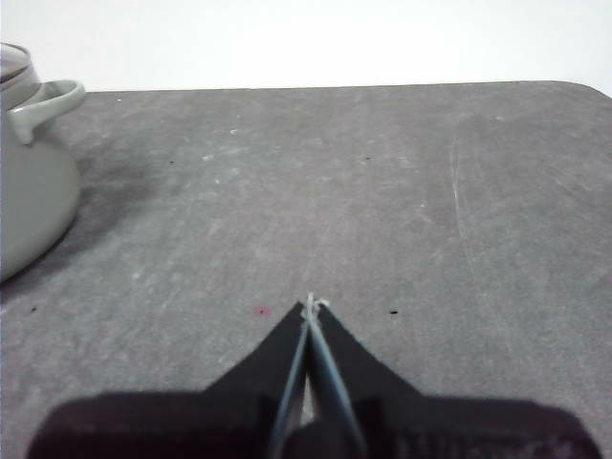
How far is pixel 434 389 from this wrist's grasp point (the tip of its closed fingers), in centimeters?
13.8

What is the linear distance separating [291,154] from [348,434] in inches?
17.26

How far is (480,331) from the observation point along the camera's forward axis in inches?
10.63

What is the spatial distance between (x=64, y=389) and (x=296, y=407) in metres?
0.200

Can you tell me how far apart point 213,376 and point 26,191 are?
0.186m

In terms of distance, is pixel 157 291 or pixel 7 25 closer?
pixel 157 291

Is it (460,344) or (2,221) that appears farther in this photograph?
(2,221)

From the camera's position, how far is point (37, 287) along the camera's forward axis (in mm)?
316

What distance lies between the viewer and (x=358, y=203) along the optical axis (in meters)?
0.402

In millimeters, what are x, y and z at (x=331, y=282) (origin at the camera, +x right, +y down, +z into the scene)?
(13, 39, 312)

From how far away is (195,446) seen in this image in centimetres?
5.3

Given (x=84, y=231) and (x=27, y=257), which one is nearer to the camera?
(x=27, y=257)

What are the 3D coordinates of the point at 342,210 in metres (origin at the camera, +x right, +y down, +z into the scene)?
(0.026, -0.016, 0.391)

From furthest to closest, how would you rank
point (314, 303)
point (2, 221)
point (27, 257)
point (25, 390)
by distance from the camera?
point (27, 257), point (2, 221), point (25, 390), point (314, 303)

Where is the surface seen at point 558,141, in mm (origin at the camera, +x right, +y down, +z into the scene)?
(284, -101, 502)

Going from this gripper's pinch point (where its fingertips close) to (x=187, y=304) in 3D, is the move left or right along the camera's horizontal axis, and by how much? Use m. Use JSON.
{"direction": "left", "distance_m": 0.086}

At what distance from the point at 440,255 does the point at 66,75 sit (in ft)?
2.253

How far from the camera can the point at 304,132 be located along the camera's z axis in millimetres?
551

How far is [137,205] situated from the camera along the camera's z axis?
1.342ft

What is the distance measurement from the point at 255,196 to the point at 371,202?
4.39 inches

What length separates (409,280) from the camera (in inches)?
12.25

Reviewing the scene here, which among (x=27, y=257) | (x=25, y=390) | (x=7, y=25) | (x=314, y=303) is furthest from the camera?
(x=7, y=25)

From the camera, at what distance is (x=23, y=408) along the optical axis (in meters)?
0.234

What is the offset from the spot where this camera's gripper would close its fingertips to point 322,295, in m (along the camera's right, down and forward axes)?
(0.006, 0.021, 0.168)

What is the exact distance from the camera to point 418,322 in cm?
27.8

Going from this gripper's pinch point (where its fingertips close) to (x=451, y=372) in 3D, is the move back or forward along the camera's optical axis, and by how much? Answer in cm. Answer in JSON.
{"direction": "forward", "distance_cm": 11.3}

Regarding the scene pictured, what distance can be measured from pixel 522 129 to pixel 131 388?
510 millimetres
